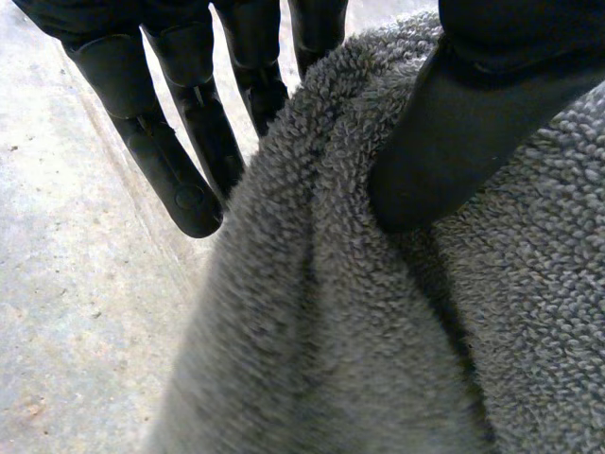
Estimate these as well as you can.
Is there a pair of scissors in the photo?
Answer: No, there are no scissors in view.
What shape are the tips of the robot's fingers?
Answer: The fingertips are rounded.
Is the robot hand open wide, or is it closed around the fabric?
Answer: It is partly closed, with the fabric between its thumb and its other fingers.
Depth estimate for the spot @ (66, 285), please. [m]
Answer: 0.56 metres
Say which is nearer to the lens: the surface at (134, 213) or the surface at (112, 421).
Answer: The surface at (112, 421)
